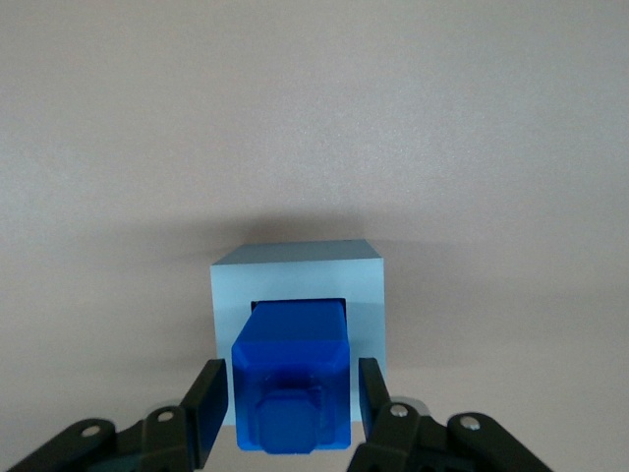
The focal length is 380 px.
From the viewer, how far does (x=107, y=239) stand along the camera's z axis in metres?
0.273

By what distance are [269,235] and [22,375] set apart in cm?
21.9

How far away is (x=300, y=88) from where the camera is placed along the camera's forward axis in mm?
260

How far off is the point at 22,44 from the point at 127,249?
15.4cm

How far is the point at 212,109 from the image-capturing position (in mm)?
262

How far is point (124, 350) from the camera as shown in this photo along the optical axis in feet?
0.931

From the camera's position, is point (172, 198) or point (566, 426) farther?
point (566, 426)

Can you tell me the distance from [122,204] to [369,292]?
0.621 feet

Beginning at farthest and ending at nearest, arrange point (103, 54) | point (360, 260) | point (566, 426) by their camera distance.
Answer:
point (566, 426)
point (103, 54)
point (360, 260)

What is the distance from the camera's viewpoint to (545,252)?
10.83 inches

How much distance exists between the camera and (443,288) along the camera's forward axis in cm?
27.8

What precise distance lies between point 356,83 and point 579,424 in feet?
1.015

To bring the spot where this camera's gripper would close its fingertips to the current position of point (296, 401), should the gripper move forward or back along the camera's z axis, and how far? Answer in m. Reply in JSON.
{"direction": "back", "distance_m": 0.025}

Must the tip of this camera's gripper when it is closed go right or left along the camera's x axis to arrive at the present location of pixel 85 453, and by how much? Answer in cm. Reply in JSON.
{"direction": "left", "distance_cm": 4.8}

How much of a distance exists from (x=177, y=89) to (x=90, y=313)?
17.5 cm

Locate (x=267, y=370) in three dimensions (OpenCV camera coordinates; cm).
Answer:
(-1.9, 4.9, 13.8)

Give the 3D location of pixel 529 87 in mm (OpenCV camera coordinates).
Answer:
(146, -104, 260)

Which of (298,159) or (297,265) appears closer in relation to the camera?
(297,265)

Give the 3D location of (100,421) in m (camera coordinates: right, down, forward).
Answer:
(-0.061, 0.052, 0.105)

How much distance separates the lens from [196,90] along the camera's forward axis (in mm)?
260

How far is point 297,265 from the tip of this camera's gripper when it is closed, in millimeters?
56

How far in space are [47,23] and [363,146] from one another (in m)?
0.229

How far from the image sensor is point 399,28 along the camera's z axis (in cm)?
25.5

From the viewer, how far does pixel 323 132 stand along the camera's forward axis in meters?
0.264

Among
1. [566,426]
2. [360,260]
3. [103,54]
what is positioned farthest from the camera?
[566,426]

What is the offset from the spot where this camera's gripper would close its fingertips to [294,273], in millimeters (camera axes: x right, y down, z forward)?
(-3, -34, 42)

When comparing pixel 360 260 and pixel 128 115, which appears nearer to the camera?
pixel 360 260
